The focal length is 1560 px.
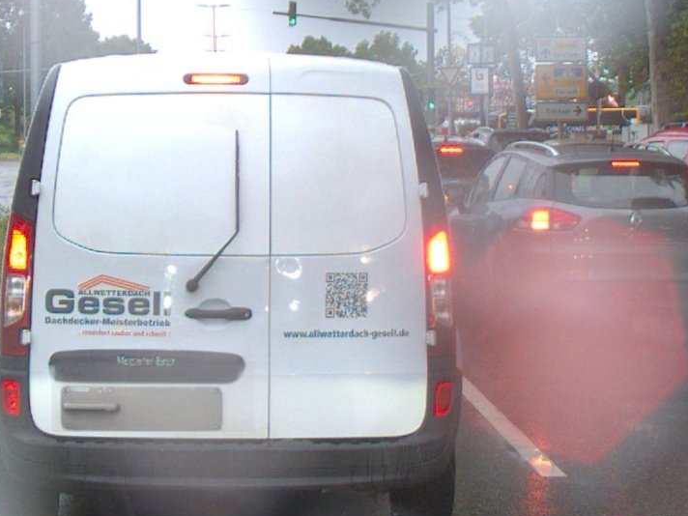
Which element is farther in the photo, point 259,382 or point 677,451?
point 677,451

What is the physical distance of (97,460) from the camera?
5.42m

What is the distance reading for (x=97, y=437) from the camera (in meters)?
5.45

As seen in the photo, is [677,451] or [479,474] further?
[677,451]

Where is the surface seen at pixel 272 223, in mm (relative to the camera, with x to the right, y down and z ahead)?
(-255, -114, 5469)

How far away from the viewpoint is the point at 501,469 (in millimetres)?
5537

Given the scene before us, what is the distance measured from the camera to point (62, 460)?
5.41 m

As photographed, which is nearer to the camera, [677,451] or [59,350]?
[59,350]

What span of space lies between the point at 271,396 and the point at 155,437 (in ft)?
1.41

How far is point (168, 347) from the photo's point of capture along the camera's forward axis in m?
5.46

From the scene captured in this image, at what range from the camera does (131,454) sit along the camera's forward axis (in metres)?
5.49

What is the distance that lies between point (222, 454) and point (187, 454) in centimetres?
12

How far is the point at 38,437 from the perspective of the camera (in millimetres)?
5392

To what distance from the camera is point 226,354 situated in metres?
5.47

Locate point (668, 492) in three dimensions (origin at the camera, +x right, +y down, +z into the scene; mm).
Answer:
(2312, 1586, 11499)

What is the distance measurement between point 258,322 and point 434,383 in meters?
0.65

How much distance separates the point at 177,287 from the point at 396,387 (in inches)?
32.9

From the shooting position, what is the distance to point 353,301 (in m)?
5.52

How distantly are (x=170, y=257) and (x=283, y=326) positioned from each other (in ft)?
1.49

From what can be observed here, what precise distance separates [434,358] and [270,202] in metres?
0.78

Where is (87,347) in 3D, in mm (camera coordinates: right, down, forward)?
(-895, 297, 5448)
